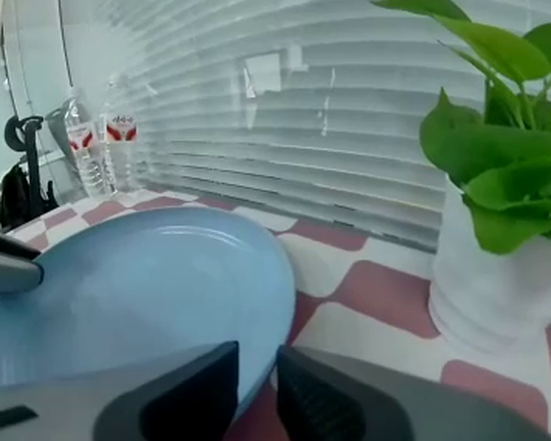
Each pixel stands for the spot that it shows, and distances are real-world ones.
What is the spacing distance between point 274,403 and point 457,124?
19.2 cm

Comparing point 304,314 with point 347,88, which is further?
point 347,88

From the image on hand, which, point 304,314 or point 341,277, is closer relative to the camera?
point 304,314

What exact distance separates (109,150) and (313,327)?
0.42m

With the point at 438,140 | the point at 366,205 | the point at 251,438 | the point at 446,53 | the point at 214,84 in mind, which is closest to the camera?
the point at 251,438

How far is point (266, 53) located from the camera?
0.789 feet

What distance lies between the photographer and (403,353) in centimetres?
12.5

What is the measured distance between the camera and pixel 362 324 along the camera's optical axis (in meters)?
0.15

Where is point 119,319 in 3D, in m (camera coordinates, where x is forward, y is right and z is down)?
(0.152, -0.121, 0.077)

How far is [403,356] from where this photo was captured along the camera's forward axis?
0.12m

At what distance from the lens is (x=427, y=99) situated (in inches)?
7.15

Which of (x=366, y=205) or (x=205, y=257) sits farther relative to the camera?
(x=366, y=205)

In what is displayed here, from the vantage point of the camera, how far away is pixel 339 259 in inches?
8.41

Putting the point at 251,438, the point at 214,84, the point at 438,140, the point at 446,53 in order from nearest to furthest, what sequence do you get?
the point at 251,438, the point at 438,140, the point at 446,53, the point at 214,84

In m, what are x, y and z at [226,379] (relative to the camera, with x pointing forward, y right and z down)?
(0.082, -0.019, 0.065)

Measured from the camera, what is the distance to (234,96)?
0.29 m

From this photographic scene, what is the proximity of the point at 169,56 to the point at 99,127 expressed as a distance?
0.564 ft

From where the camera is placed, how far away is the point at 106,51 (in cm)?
37.6

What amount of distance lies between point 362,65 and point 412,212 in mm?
159

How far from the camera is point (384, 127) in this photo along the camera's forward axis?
0.21 metres

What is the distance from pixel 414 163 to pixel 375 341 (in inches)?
6.83

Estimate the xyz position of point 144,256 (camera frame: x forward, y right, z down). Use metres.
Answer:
(0.204, -0.126, 0.034)

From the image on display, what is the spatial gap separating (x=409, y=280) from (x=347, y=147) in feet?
0.49
